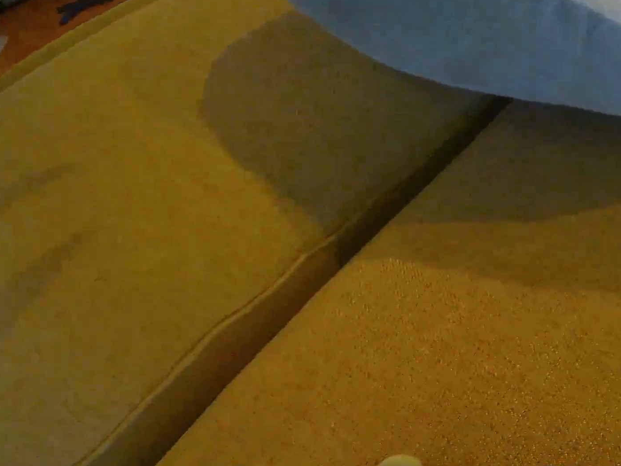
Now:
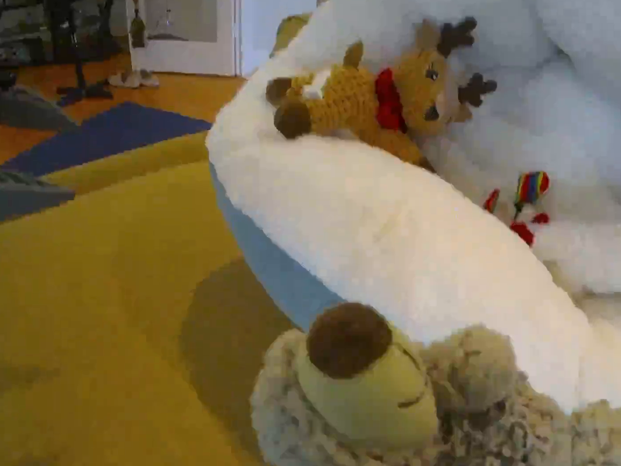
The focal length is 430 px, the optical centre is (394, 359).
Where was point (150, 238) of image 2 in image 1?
[159, 39]
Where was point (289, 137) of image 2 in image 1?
out of view
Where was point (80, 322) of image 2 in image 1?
[96, 120]
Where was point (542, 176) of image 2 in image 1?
out of view
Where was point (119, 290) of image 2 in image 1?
[133, 85]
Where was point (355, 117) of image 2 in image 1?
out of view
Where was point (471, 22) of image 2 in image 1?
out of view
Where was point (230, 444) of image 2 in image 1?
[273, 197]
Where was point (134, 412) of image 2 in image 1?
[161, 180]
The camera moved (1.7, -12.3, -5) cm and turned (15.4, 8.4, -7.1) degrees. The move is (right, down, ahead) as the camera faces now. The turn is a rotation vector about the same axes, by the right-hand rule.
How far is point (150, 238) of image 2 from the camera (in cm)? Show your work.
In image 1: (159, 39)
Lens distortion: too large to triangulate
Estimated depth ≈ 51.5 cm
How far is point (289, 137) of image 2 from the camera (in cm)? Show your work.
In image 1: out of view, so can't triangulate
Estimated depth ≈ 32.1 cm
